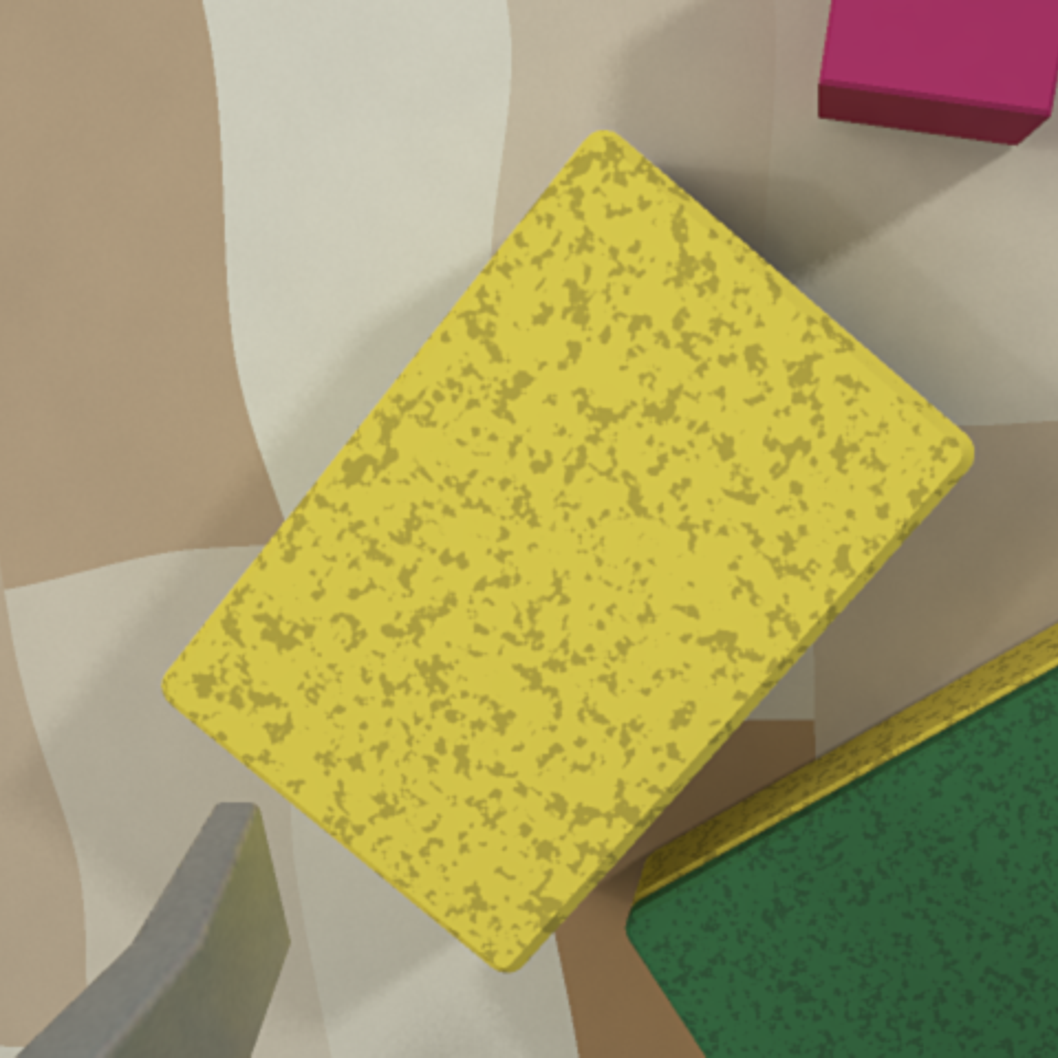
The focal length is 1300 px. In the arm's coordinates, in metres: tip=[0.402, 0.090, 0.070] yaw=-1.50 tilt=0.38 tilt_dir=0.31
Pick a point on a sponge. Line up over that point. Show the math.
Sponge: at (565, 556)
Going straight down, the gripper lands at: (778, 651)
Offset right in the image ≈ -0.029 m
Offset up in the image ≈ 0.023 m
Image right, in the arm's axes = (cos(yaw), sin(yaw)) = (cos(-1.50), sin(-1.50)) = (0.071, -0.997)
Image up, in the arm's axes = (-sin(yaw), cos(yaw)) = (0.997, 0.071)
Move = offset right × image right + offset up × image up = -0.029 × (0.071, -0.997) + 0.023 × (0.997, 0.071) = (0.021, 0.031) m
New position = tip + move = (0.402, 0.090) + (0.021, 0.031) = (0.423, 0.121) m
Length of the move = √(0.021² + 0.031²) = 0.037 m
Lined up to begin with (within 0.02 m)? 0.037 ≥ 0.02, so no
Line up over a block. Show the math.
Block: at (944, 65)
Going straight down, the gripper lands at: (778, 651)
Offset right in the image ≈ 0.023 m
Offset up in the image ≈ 0.092 m
Image right, in the arm's axes = (cos(yaw), sin(yaw)) = (cos(-1.50), sin(-1.50)) = (0.071, -0.997)
Image up, in the arm's axes = (-sin(yaw), cos(yaw)) = (0.997, 0.071)
Move = offset right × image right + offset up × image up = 0.023 × (0.071, -0.997) + 0.092 × (0.997, 0.071) = (0.093, -0.016) m
New position = tip + move = (0.402, 0.090) + (0.093, -0.016) = (0.495, 0.074) m
Length of the move = √(0.093² + (-0.016)²) = 0.094 m
Lined up to begin with (within 0.02 m)? 0.094 ≥ 0.02, so no
